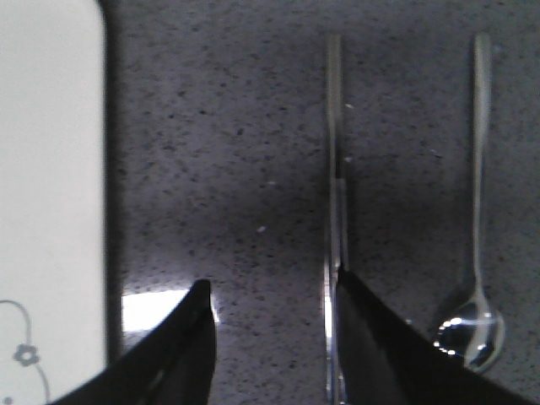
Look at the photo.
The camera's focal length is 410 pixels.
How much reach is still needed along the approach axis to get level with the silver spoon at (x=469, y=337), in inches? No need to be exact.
The forward distance from the fingertips along the gripper's pointing direction to the silver spoon at (x=469, y=337) is 3 in.
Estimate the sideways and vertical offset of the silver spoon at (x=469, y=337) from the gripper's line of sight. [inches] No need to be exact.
To line the gripper up with the silver spoon at (x=469, y=337), it should move 4 in to the right and 3 in down.
